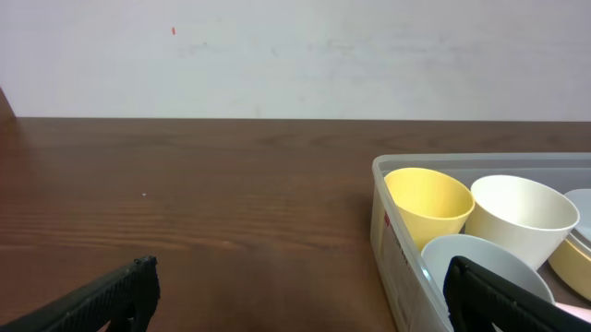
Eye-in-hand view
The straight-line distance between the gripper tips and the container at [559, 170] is thirty-four centimetres.
